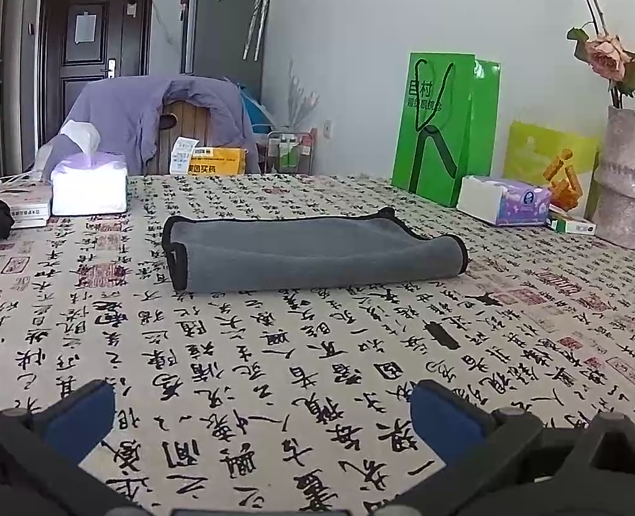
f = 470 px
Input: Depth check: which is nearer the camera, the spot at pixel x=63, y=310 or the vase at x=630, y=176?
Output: The spot at pixel x=63, y=310
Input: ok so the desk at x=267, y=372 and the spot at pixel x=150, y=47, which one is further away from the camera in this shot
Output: The spot at pixel x=150, y=47
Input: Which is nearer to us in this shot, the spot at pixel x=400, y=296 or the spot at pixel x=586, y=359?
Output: The spot at pixel x=586, y=359
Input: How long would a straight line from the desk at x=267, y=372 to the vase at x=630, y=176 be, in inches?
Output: 28.1 inches
